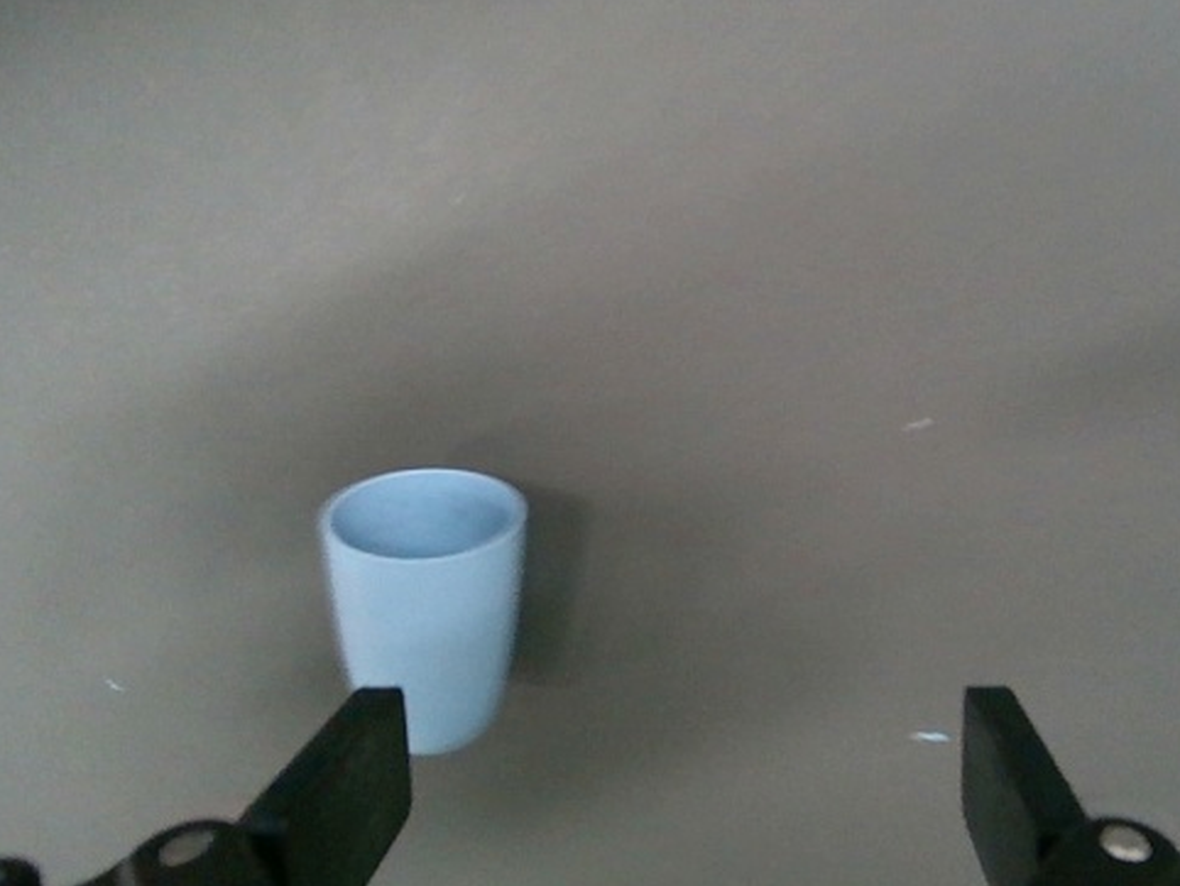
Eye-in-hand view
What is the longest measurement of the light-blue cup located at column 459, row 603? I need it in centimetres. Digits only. 11.3
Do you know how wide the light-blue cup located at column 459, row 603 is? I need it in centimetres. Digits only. 6.9
